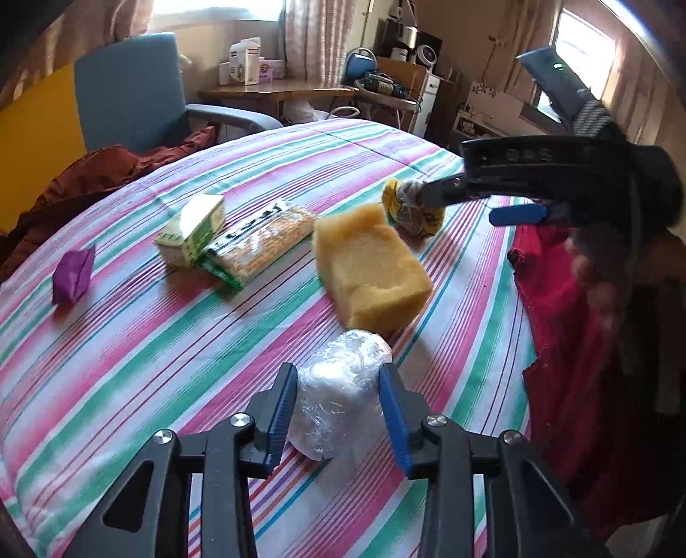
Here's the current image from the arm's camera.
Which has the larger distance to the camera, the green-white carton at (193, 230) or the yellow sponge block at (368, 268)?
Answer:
the green-white carton
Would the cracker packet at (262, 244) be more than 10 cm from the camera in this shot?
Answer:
yes
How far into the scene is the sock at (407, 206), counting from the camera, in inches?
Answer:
9 in
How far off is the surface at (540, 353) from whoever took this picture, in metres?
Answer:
0.16 m
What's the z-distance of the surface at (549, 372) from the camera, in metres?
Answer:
0.14 m
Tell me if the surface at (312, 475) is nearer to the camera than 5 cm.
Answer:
no
